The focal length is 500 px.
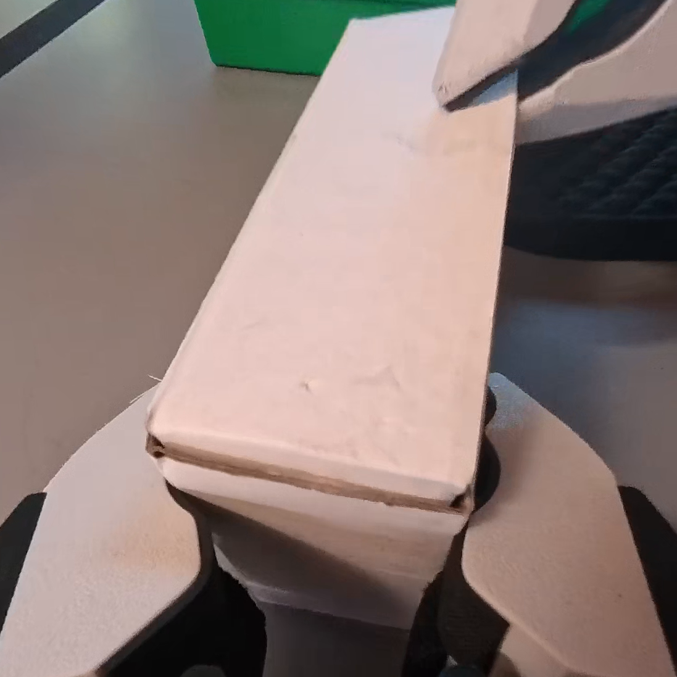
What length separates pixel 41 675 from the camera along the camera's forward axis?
54 millimetres

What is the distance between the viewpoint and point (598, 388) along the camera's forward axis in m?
0.209

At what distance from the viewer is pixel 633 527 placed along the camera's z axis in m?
0.076

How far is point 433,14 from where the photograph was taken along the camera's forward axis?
6.05 inches

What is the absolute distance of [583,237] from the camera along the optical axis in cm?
26.0

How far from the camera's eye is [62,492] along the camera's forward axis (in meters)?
0.084

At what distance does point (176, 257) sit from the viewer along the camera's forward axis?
0.901 ft

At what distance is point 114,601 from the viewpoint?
0.063 metres

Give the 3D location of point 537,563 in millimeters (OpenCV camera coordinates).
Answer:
(30, 34, 69)

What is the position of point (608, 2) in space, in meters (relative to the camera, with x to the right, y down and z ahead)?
(0.056, -0.067, 0.116)

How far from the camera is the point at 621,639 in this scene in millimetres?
58

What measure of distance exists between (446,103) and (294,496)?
91mm

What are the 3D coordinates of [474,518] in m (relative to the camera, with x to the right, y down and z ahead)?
(0.022, 0.030, 0.078)

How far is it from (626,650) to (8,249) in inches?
12.73
